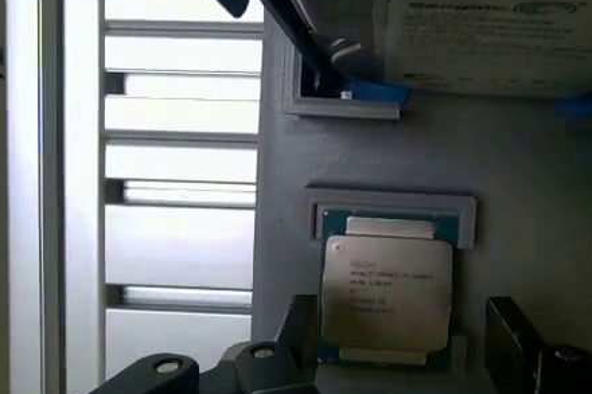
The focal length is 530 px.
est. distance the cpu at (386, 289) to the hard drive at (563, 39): 11.0 centimetres
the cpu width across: 4.3 centimetres
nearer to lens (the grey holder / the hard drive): the hard drive
